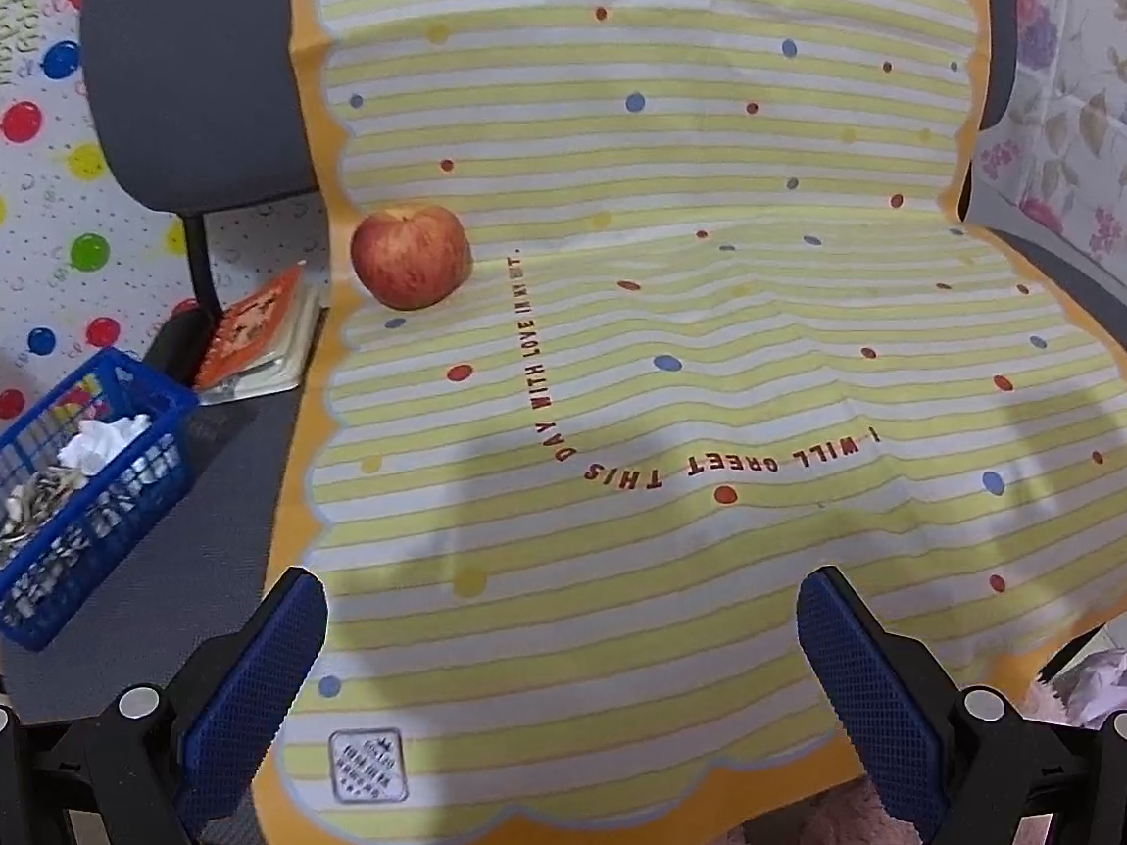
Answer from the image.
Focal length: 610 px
If this photo were rotated 360 degrees, which side would the orange booklet be on, right or left? -> left
A puck slides from the orange booklet horizontally toward the right border of the image. Will it go over the image's central vertical line? -> yes
